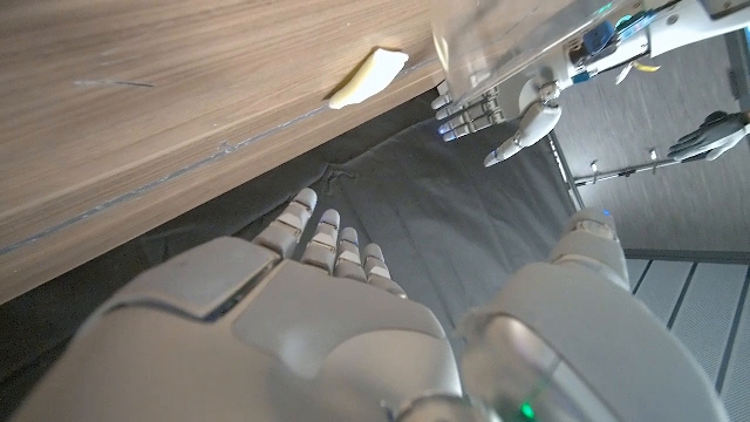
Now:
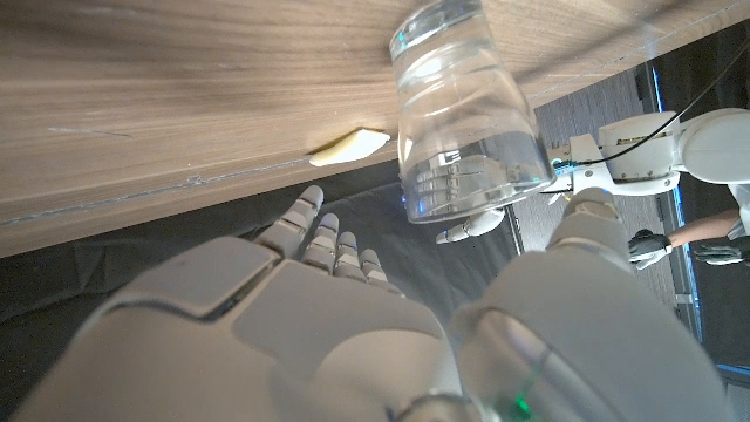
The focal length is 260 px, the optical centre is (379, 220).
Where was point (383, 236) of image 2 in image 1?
[415, 180]
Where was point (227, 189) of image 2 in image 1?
[256, 158]
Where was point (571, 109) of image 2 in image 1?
out of view
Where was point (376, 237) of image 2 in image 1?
[408, 183]
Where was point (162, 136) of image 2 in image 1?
[181, 83]
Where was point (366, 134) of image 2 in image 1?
[382, 55]
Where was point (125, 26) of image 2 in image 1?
out of view
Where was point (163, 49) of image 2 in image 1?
out of view
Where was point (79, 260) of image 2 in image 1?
[147, 256]
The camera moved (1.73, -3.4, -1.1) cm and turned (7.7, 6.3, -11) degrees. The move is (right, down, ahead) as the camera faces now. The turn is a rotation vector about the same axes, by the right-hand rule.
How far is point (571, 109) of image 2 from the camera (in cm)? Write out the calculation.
In image 1: out of view, so can't triangulate
Depth by eye ~ 175.9 cm
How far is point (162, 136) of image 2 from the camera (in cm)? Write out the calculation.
In image 1: (181, 83)
Lens distortion: small, but non-square pixels can throw off triangulation
Depth by eye ~ 18.8 cm
